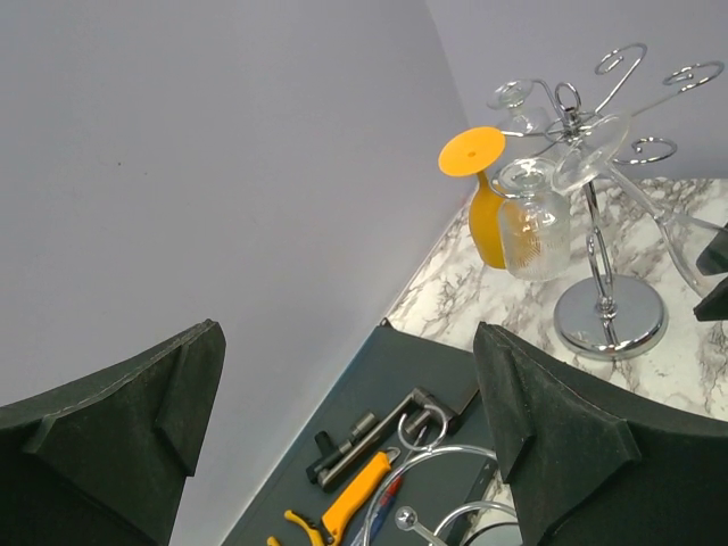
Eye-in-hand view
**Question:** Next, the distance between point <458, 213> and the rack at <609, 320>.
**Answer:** roughly 44.9 centimetres

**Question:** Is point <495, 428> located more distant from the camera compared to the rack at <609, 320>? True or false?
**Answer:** false

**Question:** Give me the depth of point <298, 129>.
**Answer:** roughly 68.8 centimetres

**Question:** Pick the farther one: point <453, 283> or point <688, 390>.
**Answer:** point <453, 283>

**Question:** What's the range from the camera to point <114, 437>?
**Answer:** roughly 8.7 centimetres

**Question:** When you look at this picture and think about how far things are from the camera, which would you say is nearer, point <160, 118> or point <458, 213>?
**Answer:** point <160, 118>

